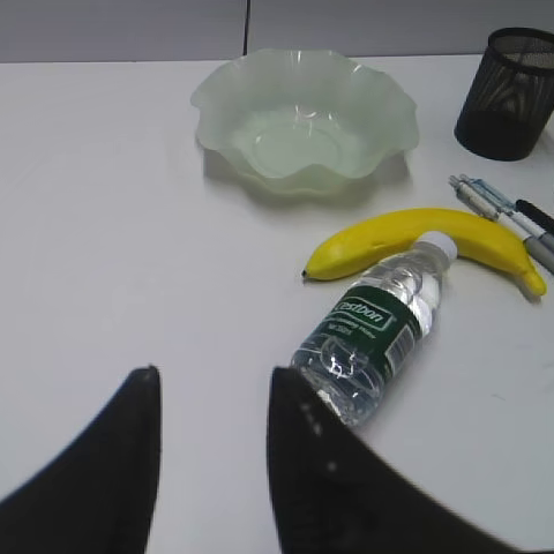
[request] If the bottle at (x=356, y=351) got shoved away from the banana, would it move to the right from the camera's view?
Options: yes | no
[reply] no
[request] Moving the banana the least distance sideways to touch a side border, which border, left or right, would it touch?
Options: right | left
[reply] right
